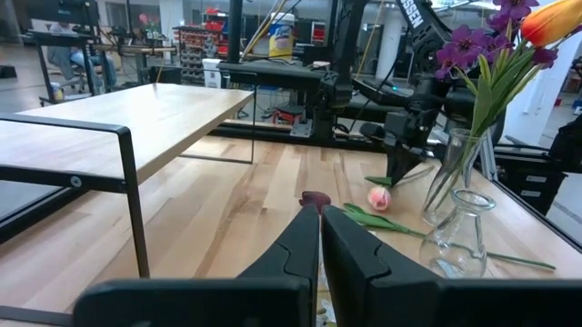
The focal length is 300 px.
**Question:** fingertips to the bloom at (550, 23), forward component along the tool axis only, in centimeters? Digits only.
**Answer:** 19.2

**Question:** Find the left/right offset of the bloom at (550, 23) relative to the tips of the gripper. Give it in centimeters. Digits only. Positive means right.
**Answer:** 21.8

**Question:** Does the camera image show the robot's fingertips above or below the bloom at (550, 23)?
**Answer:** below

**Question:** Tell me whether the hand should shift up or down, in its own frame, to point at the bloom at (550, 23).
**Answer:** up

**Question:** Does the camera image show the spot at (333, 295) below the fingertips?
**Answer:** yes

